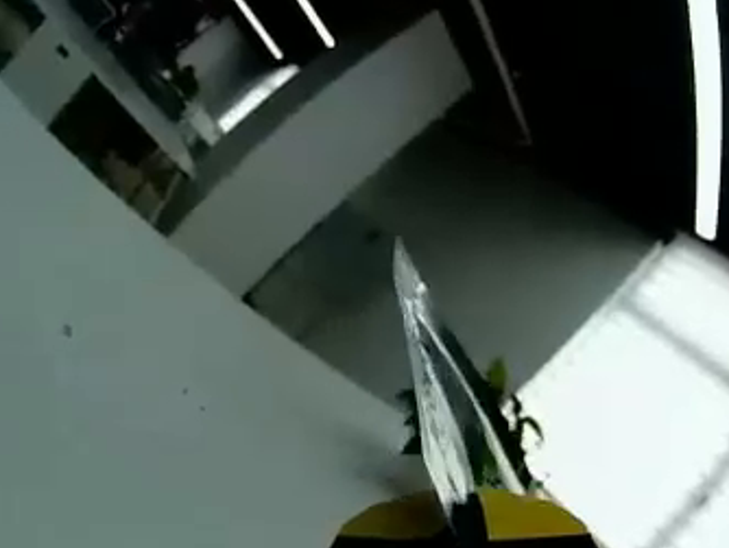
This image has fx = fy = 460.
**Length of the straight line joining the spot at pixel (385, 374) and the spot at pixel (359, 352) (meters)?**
approximately 0.254 meters

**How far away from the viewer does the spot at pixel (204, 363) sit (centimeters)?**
approximately 72.5 centimeters

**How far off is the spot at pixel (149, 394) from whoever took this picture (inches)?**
approximately 20.3 inches

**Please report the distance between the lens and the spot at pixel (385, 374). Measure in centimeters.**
approximately 280.0 centimeters

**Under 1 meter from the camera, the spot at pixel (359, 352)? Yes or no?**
no

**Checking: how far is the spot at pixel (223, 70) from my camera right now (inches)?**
approximately 190.3 inches

